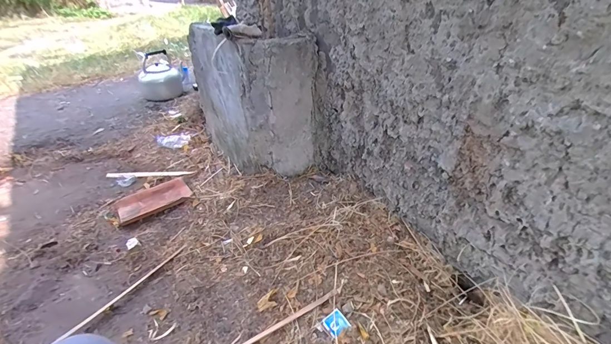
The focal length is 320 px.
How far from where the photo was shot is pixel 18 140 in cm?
178.3

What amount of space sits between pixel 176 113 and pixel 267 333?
4.989 ft

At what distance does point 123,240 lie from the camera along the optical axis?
1235 mm

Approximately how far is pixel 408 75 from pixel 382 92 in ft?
0.38

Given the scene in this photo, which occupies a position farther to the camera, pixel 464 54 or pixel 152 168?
pixel 152 168

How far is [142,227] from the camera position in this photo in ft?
4.20

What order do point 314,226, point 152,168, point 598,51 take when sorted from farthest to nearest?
point 152,168, point 314,226, point 598,51

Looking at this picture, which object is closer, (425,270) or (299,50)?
(425,270)

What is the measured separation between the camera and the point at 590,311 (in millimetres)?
740

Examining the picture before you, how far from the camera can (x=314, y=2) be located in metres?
1.16

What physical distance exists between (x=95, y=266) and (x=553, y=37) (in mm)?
1455

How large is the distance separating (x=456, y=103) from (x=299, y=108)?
608 millimetres

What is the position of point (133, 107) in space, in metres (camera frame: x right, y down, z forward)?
(-1.122, -0.424, 2.120)

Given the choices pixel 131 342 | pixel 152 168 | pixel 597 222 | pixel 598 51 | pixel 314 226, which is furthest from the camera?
pixel 152 168

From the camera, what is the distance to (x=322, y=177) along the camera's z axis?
133.1 centimetres

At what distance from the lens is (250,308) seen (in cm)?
96.1

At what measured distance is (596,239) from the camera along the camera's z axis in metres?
0.69

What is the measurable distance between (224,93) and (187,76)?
1.22 m

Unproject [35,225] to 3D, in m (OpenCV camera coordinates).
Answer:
(-1.105, 0.220, 1.329)

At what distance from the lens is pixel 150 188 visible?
1.48 metres

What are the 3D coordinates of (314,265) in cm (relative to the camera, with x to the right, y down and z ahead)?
(2.8, 30.1, 104.0)

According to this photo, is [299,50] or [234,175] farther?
[234,175]

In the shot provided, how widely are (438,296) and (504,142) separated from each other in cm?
45.8
